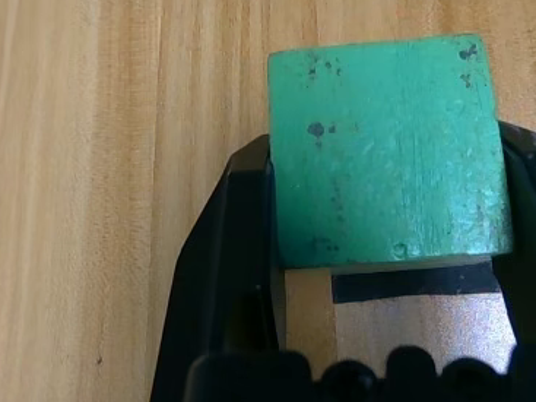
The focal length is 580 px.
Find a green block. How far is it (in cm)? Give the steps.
Pixel: (387, 157)
Opposite edges: (273, 165), (500, 145)
Size in the image = sqrt((500 - 273)^2 + (165 - 145)^2) = 228 px
Real size ≈ 4.0 cm
Depth = focal length * real size / size in the image = 580 * 4.0 / 228 = 10.2 cm
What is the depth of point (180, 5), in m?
0.221
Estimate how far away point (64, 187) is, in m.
0.200
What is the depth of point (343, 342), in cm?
17.1
